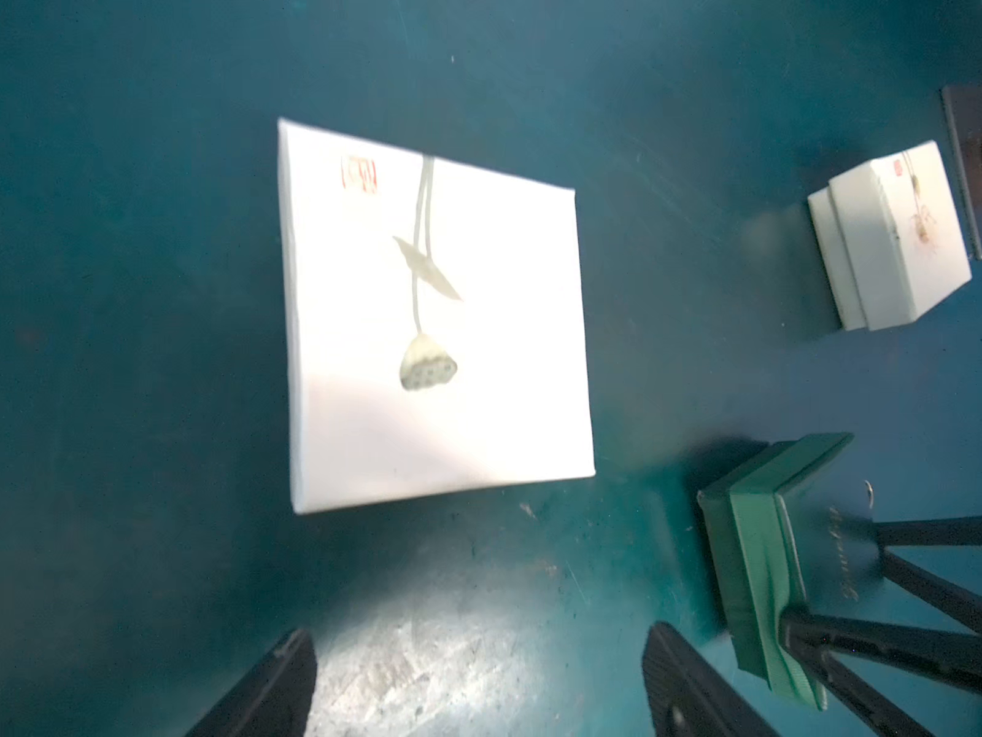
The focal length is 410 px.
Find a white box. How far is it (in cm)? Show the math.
Pixel: (439, 377)
Edge pixels: (286, 317), (580, 295)
Apparent size = sqrt((580 - 286)**2 + (317 - 295)**2) = 295 px
True size ~ 8.5 cm
Distance from the camera = focal length * true size / apparent size = 410 * 8.5 / 295 = 11.8 cm
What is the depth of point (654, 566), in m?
0.183
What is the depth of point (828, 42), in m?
0.276
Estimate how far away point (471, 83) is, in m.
0.161
